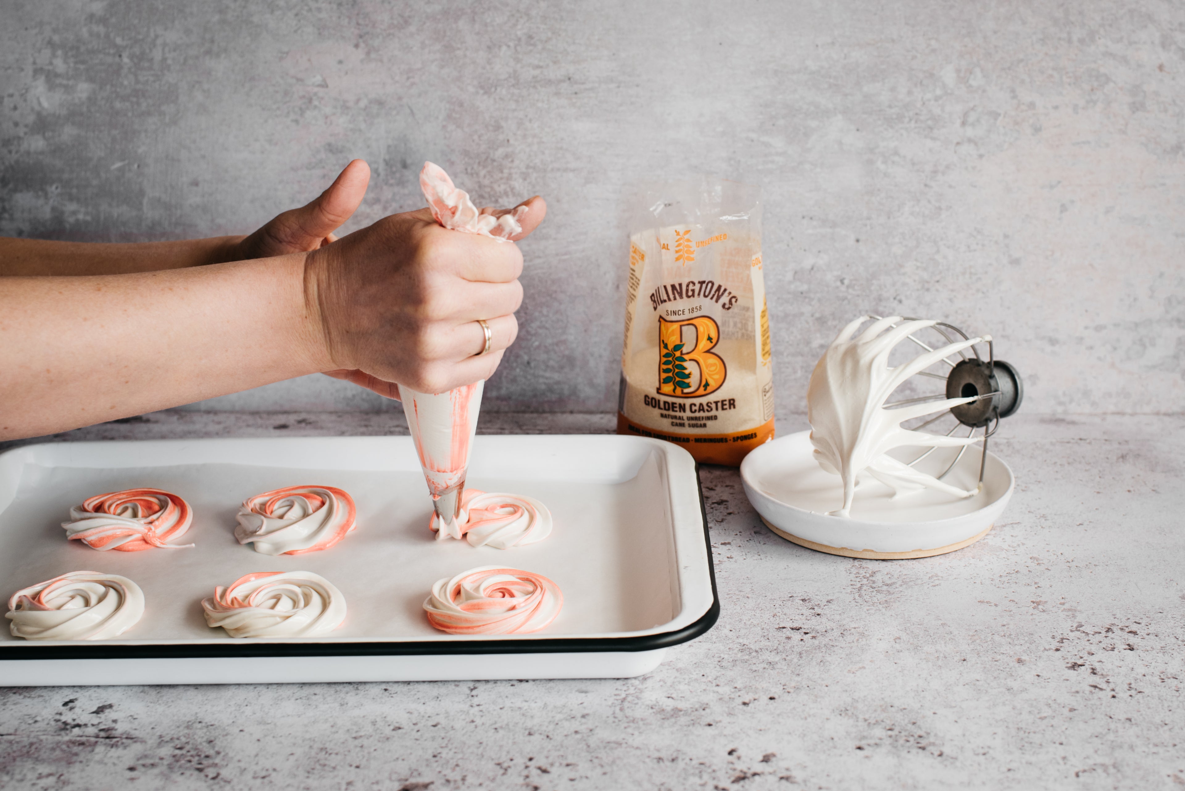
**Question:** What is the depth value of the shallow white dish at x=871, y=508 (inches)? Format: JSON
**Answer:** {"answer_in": 26.2}

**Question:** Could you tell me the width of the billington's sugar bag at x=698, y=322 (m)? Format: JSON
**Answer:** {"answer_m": 0.091}

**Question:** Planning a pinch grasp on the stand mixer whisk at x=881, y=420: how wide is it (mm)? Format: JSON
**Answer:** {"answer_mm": 102}

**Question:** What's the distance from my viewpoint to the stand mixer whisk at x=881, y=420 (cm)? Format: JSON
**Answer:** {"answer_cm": 64.0}

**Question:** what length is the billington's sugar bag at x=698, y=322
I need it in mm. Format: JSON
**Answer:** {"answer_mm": 181}

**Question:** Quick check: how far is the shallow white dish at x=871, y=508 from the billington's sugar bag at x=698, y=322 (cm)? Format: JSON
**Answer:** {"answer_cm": 16.2}

